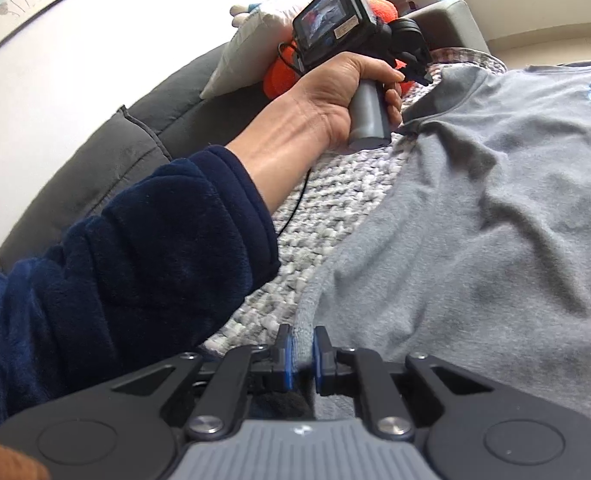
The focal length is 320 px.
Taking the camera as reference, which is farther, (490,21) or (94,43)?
(490,21)

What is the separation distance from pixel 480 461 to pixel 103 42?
1238 millimetres

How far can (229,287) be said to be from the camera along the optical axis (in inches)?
7.28

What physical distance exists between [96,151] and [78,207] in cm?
15.1

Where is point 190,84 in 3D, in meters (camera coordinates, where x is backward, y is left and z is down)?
(-0.807, 0.300, -0.450)

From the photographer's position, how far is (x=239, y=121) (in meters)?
0.79

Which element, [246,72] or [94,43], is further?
[94,43]

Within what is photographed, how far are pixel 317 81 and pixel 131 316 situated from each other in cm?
20.8

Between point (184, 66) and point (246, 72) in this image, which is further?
point (184, 66)

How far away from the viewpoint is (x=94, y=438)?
0.149 ft

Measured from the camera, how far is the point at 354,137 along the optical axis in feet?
0.77

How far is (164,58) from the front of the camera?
906 mm

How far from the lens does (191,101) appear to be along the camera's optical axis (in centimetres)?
79.2

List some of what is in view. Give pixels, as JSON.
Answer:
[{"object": "grey shirt", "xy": [492, 211]}]

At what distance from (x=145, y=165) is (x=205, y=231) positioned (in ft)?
2.09

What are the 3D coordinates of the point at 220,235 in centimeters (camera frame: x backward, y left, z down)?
(-17.7, 4.2, -0.3)

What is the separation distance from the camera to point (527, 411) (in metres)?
0.05

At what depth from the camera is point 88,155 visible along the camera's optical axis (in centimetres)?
65.5
